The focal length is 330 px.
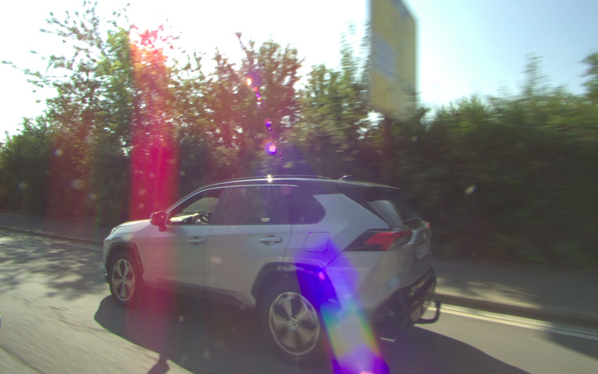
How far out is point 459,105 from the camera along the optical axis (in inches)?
318

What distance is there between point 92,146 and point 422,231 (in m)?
14.6

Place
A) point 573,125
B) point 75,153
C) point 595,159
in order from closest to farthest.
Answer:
point 595,159 < point 573,125 < point 75,153

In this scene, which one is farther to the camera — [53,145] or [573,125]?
[53,145]

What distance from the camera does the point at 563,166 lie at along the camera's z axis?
623 cm

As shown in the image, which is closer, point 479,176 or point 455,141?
point 479,176

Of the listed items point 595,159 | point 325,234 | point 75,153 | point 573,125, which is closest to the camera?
point 325,234

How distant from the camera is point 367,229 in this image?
2.68 metres

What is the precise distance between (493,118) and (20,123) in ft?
66.3

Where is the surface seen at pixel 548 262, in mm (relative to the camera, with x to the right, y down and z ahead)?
(4668, 1361, 6243)

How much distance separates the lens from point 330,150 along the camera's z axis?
8578 millimetres

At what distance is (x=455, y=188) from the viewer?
7166mm

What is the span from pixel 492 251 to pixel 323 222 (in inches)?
195

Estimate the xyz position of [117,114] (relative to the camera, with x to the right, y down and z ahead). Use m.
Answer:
(-7.59, -2.89, 13.53)

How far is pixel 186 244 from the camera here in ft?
11.9

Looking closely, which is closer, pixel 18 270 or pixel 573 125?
pixel 18 270

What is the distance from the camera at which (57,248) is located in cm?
904

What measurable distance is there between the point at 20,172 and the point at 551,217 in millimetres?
24356

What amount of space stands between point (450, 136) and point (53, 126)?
19.5 metres

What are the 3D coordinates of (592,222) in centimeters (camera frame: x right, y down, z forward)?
(531, 61, 606)

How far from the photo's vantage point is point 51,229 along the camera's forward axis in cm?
1279

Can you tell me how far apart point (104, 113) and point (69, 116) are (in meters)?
3.97

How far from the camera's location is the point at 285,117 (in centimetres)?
1266
